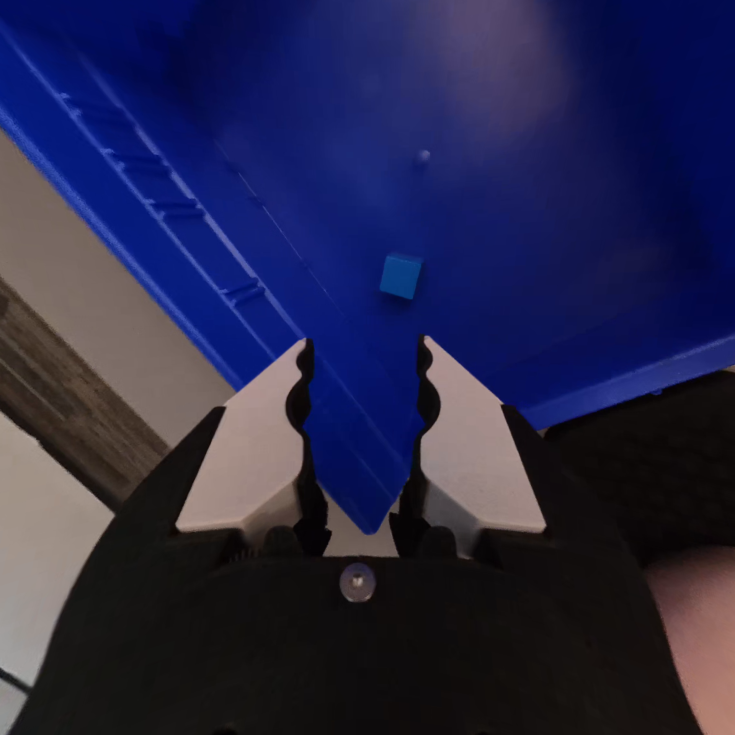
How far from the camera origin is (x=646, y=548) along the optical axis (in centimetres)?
22.2

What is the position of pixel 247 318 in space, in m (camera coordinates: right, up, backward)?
(-0.059, 0.024, -0.150)

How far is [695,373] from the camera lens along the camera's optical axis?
0.440 feet

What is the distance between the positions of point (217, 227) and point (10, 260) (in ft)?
0.878

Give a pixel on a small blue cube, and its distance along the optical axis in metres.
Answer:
(400, 276), 0.174 metres

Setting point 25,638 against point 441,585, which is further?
point 25,638

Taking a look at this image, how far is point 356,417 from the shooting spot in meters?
0.183

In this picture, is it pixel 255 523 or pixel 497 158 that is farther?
pixel 497 158

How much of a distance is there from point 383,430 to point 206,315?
12.1 cm

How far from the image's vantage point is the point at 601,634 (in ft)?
0.156

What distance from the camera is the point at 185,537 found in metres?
0.061

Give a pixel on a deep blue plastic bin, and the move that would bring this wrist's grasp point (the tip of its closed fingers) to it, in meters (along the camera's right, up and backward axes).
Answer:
(517,139), offset (0.074, 0.098, 0.001)

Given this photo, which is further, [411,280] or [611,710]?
[411,280]

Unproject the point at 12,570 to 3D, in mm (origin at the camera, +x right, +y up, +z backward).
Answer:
(-1823, -1044, -1582)

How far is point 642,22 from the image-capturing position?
0.403 ft

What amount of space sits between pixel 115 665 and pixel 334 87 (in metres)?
0.222

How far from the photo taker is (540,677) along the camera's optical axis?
4.1 centimetres

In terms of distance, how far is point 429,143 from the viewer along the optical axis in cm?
16.1

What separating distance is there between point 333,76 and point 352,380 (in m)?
0.162
